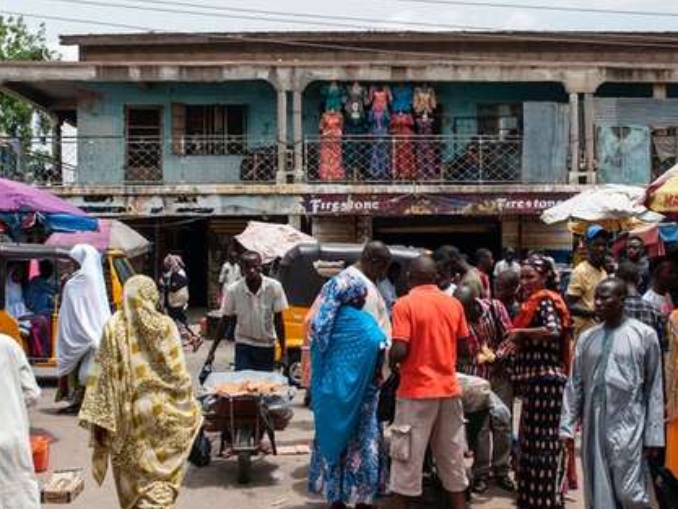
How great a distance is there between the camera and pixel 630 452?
5.12 meters

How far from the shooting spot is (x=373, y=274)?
654 centimetres

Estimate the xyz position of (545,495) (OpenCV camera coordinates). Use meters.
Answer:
(1.30, 1.51, 6.09)

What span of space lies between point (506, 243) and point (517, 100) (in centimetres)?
342

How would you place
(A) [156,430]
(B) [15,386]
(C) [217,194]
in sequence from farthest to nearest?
(C) [217,194] → (A) [156,430] → (B) [15,386]

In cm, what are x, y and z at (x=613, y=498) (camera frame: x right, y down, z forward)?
(147, 131, 518)

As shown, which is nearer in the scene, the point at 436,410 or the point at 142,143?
the point at 436,410

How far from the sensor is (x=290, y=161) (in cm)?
2170

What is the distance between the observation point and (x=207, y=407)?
7363 mm

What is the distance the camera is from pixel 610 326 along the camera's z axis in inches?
206

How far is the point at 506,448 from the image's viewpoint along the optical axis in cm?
692

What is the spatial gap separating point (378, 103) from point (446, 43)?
2.74 m

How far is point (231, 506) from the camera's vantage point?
685cm

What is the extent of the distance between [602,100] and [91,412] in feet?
60.4

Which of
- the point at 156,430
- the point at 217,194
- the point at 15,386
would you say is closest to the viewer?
the point at 15,386

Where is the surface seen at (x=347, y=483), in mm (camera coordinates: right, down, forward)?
(54, 1501, 6404)

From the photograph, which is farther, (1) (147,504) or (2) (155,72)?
(2) (155,72)

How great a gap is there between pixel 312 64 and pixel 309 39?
2624 millimetres

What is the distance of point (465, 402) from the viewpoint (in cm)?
651

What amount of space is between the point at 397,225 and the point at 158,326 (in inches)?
692

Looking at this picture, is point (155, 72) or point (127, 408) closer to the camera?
point (127, 408)

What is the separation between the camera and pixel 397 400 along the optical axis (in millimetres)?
5993

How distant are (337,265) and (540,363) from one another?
6.27m
